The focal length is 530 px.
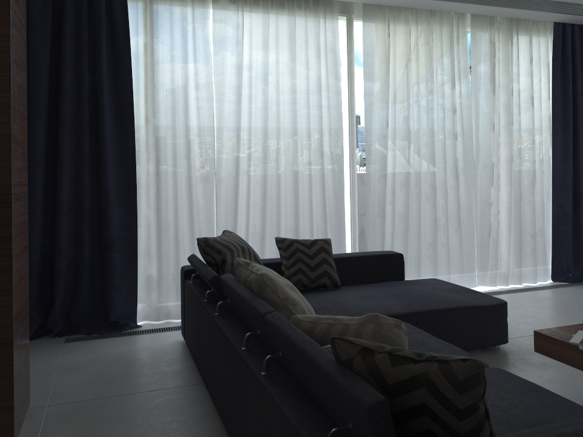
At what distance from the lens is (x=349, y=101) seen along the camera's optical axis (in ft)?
15.1

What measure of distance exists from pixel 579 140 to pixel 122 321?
4551 mm

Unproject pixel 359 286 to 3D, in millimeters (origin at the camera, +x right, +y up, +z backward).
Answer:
(472, -466, -3749)

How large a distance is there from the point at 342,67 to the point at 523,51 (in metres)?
1.87

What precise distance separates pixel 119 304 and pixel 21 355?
59.4 inches

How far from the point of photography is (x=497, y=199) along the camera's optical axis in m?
5.01

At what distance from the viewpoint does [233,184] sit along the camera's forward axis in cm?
423

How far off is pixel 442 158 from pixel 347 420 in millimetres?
3817

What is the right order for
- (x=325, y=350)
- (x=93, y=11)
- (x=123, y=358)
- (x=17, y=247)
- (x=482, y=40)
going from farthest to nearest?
1. (x=482, y=40)
2. (x=93, y=11)
3. (x=123, y=358)
4. (x=17, y=247)
5. (x=325, y=350)

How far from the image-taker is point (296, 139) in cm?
435

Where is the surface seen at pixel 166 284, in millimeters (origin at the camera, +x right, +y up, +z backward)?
(-957, -497, -4164)

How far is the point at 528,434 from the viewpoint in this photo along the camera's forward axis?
125 centimetres

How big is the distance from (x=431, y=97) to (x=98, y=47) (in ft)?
9.16

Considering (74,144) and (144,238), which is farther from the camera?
(144,238)

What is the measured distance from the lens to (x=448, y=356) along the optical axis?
125 centimetres

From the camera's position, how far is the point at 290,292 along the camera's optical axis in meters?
2.32

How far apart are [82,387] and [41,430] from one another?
0.47 metres

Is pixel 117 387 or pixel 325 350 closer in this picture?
pixel 325 350

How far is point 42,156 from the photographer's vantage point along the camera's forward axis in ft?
12.2

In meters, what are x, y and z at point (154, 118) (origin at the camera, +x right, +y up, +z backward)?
(-1.03, 0.75, -3.98)

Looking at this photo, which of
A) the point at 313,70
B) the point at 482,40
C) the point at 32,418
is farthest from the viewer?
the point at 482,40

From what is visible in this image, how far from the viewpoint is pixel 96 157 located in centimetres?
389

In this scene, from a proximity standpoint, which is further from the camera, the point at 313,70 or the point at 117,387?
the point at 313,70
